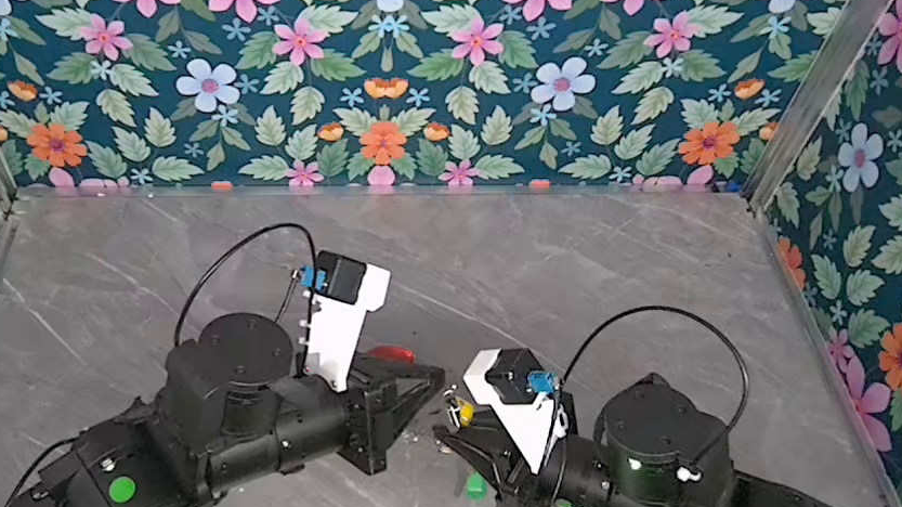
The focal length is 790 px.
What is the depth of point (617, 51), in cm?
108.0
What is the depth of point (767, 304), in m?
1.098
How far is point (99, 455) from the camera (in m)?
0.477
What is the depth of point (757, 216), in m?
1.266
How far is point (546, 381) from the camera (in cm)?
54.1
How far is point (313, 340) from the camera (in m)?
0.547
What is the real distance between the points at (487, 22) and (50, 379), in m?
0.735
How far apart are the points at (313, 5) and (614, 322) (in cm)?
67.7
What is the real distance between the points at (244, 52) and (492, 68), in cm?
34.3
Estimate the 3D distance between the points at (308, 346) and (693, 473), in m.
0.257
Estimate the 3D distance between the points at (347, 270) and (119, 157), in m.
0.773
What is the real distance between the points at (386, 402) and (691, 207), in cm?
87.3
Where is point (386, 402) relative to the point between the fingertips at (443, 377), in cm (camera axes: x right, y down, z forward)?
-4.9, 0.5, -8.4
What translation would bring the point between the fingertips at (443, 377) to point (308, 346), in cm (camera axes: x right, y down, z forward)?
-10.2, -3.1, -6.8
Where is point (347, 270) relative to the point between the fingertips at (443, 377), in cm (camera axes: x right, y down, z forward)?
-7.5, -8.4, -6.7
